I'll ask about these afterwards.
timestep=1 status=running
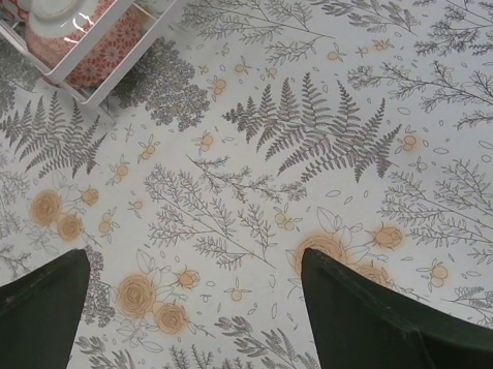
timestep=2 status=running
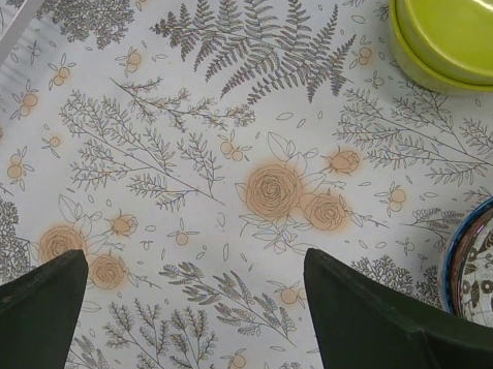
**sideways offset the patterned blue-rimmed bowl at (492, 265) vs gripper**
Right 18.6 centimeters.

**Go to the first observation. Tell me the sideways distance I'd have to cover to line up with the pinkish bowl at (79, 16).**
Left 10.4 centimeters.

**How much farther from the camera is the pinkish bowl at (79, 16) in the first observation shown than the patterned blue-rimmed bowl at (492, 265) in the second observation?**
10.2 centimeters.

